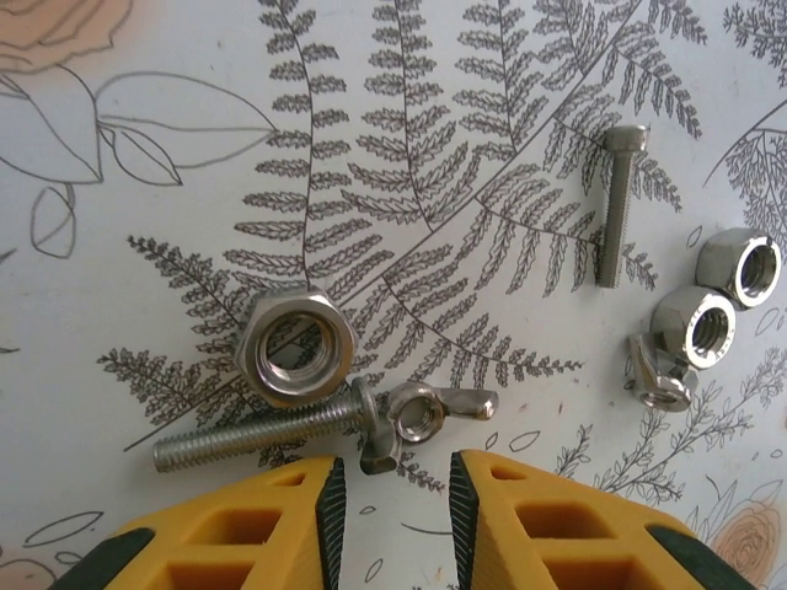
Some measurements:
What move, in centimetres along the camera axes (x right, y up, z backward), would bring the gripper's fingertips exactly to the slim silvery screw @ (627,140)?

(4.8, 6.7, -0.7)

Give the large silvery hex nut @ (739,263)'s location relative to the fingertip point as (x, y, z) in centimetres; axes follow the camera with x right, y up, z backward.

(8.3, 4.3, -2.2)

